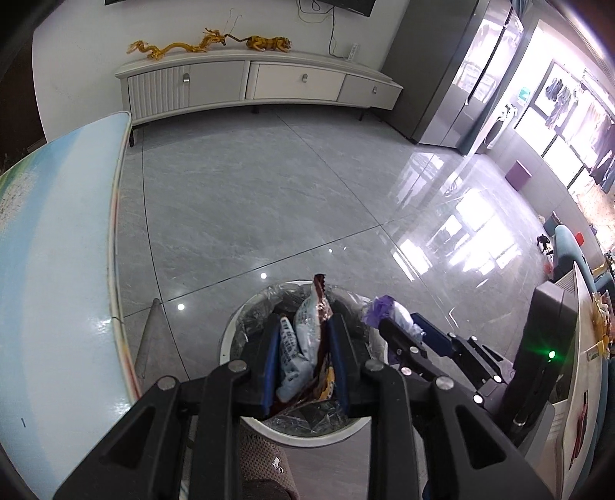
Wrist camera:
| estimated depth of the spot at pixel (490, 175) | 1995 mm |
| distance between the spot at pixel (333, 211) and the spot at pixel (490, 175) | 2491 mm |
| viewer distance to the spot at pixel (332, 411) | 272 mm |
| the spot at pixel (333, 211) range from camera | 867 mm |
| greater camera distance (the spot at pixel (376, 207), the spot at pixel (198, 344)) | the spot at pixel (376, 207) |
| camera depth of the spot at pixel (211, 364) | 494 mm |
